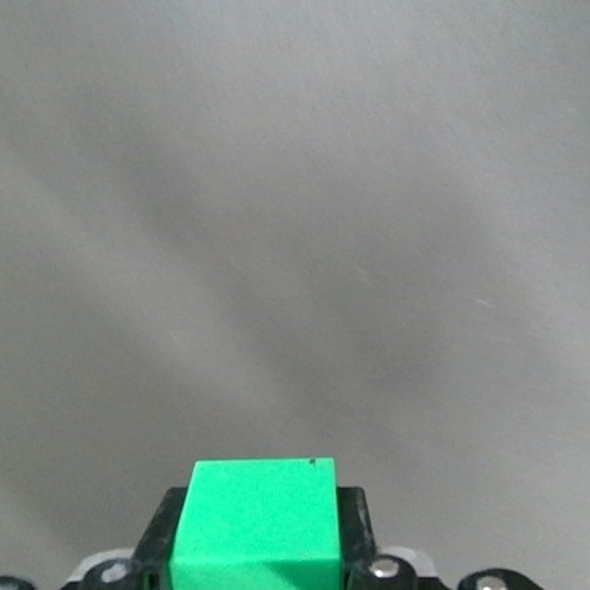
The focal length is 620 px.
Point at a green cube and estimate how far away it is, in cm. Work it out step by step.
Position in the image: (256, 568)
Endpoints: (171, 572), (341, 568)
Apparent size = √((341 - 171)² + (572 - 568)²) = 170 px
True size ≈ 3.3 cm
Depth = focal length × true size / apparent size = 620 × 3.3 / 170 = 12.0 cm
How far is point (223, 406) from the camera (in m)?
0.29
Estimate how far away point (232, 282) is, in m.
0.26
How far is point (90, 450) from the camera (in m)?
0.31
